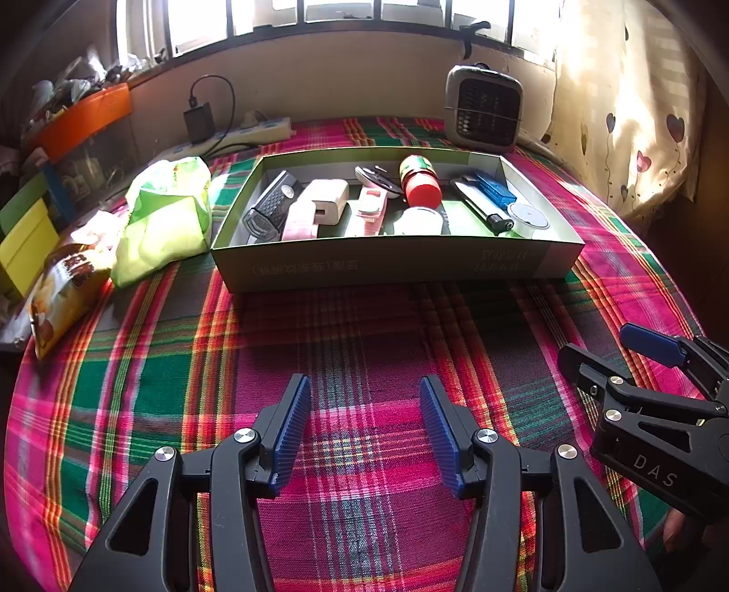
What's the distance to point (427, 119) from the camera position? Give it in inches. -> 18.1 in
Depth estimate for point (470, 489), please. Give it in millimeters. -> 62 mm
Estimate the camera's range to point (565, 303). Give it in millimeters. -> 159 mm
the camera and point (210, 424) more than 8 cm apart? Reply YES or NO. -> YES
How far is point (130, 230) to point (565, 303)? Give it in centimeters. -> 31.2 cm
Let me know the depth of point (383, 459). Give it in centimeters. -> 10.6 cm
